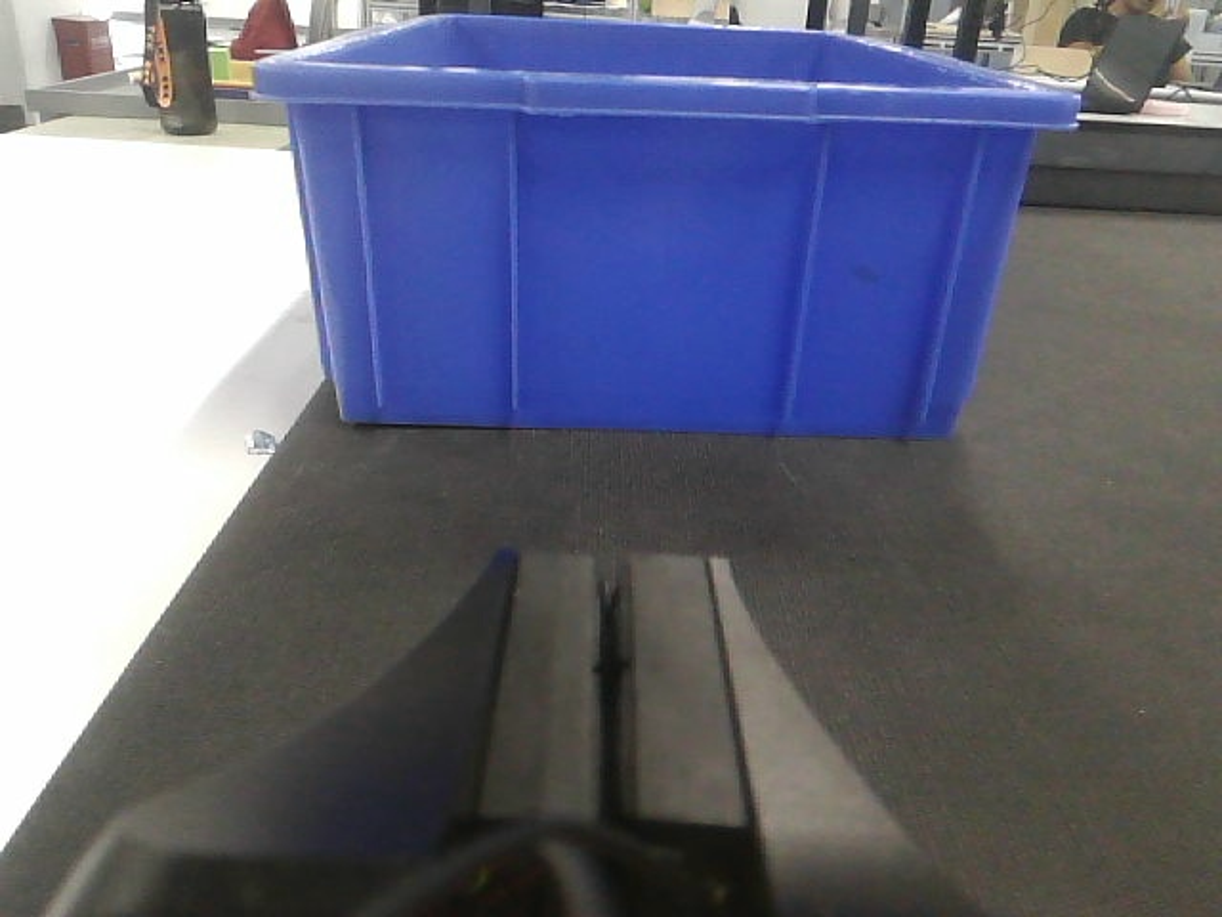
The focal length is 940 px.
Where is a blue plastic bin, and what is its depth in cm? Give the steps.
Location: (648, 249)
Opposite edges: (300, 216), (1008, 235)
Size in pixels = sqrt((1008 - 300)^2 + (235 - 216)^2) = 708 px
True size: about 32.2 cm
Distance from the camera = focal length * true size / size in pixels = 940 * 32.2 / 708 = 42.8 cm
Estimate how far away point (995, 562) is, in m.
0.382
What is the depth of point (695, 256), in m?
0.429
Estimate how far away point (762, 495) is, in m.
0.423
